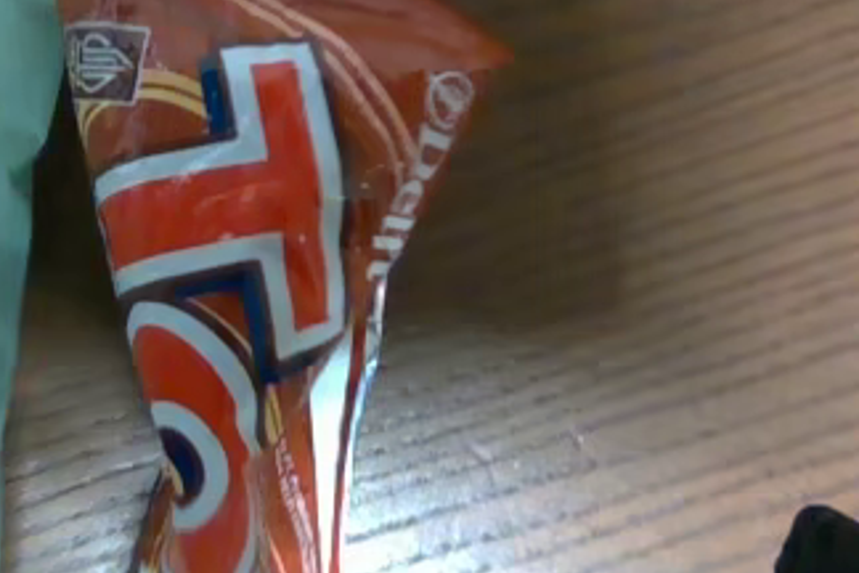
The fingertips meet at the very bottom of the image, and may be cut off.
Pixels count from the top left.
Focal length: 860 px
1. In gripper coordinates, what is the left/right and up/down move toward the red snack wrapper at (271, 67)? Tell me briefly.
Go 0.007 m left and 0.050 m up.
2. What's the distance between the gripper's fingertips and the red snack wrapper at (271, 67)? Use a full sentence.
Measured from the fingertips, the red snack wrapper at (271, 67) is 0.053 m away.
